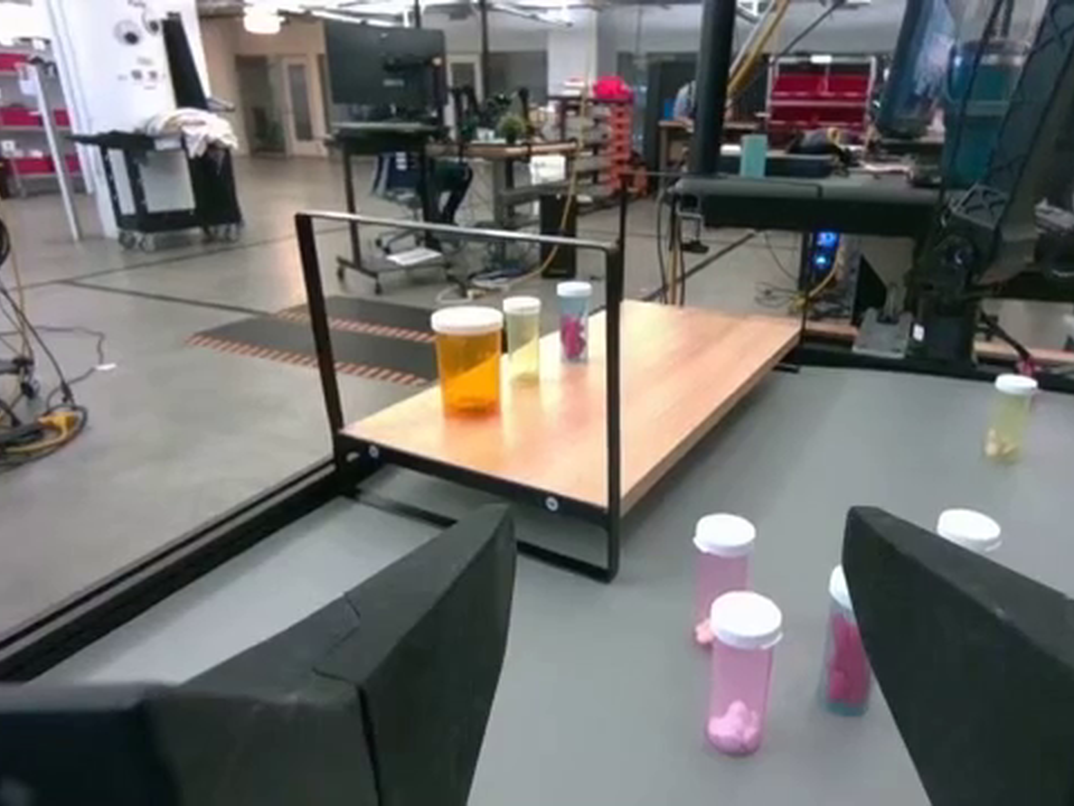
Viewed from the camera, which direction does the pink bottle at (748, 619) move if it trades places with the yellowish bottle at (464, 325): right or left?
Left
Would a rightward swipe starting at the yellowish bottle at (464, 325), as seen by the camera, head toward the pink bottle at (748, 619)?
Yes
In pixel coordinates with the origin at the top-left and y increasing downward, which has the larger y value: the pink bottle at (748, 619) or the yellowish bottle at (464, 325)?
The pink bottle
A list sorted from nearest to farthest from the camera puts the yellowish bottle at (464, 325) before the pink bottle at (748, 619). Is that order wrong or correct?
Wrong
